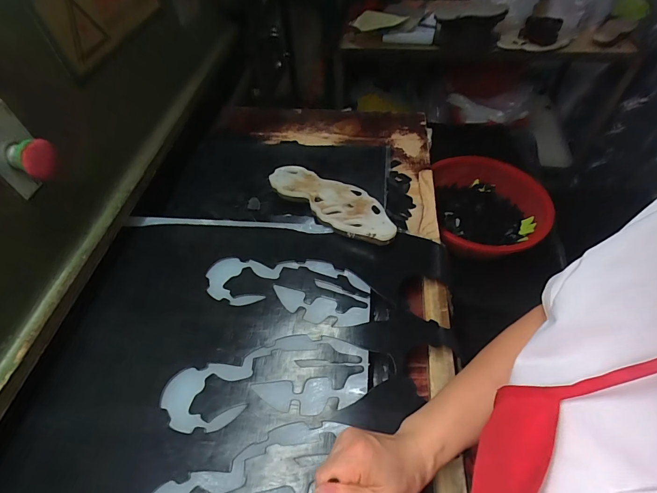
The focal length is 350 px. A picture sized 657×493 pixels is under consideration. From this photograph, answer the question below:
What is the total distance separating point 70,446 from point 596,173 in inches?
77.67

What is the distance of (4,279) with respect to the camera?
381mm

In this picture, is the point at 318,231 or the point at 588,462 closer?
the point at 588,462

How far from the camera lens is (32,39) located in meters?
0.393

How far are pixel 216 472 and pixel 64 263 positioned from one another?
0.313 m

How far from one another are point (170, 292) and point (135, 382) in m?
0.125

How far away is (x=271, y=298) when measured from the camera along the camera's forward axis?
1.611 feet

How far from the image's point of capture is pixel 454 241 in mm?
971

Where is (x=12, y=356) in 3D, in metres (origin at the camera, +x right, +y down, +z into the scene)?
(-0.347, 0.121, 0.386)

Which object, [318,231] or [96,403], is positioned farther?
[318,231]

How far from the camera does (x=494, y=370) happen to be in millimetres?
347

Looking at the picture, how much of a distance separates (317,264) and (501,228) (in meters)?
0.800

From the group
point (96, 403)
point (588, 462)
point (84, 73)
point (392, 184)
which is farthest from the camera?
point (392, 184)

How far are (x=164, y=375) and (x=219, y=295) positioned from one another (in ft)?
0.392

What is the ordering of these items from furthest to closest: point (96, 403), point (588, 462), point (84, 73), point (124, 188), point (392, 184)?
point (392, 184), point (124, 188), point (84, 73), point (96, 403), point (588, 462)

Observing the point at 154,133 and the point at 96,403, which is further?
the point at 154,133

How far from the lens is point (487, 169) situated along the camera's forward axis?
3.944 feet

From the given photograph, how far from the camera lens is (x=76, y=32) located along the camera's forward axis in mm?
443

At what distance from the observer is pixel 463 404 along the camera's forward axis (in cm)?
33.5

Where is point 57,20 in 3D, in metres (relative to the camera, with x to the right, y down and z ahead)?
(-0.321, -0.267, 0.415)

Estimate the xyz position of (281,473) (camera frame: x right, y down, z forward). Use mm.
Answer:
(-49, 236, 365)

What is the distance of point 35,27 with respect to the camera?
0.392m

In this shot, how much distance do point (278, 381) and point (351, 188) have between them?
342 mm
